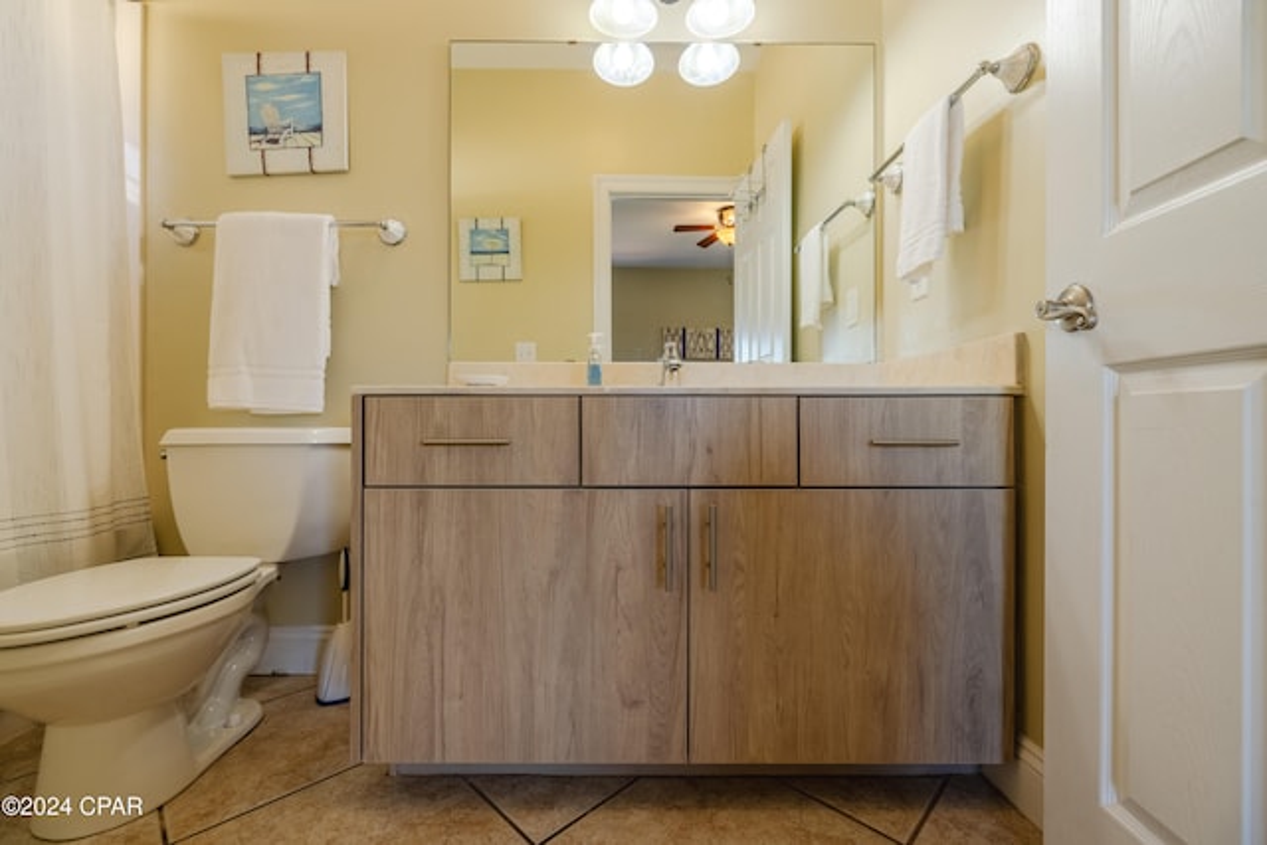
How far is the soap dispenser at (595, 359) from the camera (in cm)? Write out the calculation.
Opposite edges: (594, 332), (594, 386)
Actual span: about 14.7 cm
Span in the image = 386 - 332 = 54 px
Focal length: about 550 px
Depth = focal length * actual span / span in the image = 550 * 14.7 / 54 = 149.7 cm
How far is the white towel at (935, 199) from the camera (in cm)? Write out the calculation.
Opposite edges: (937, 102), (928, 271)
Actual span: about 36.0 cm
Span in the image = sqrt((937 - 928)^2 + (271 - 102)^2) = 169 px
Depth = focal length * actual span / span in the image = 550 * 36.0 / 169 = 117.2 cm
